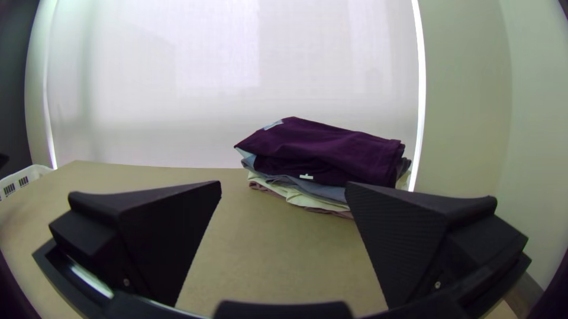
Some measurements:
| the spot at [315, 259] distance from viewpoint (centimetres) | 22.9 |
| 3D dist the spot at [251, 162] to the spot at [315, 259] (centimetres) | 24.2 |
| the spot at [323, 208] vs the spot at [284, 99] farther | spot at [284, 99] |
| the spot at [175, 73] distance from viewpoint (centimetres) | 58.0 |
| the spot at [251, 162] camera range (centimetres) | 41.8 |
| the spot at [216, 20] z distance from camera (centimetres) | 54.9 |
| the spot at [325, 234] z distance from camera (centimetres) | 27.8 |
| 3D distance between the spot at [323, 208] and the spot at [175, 73] (centimetres) | 59.4 |
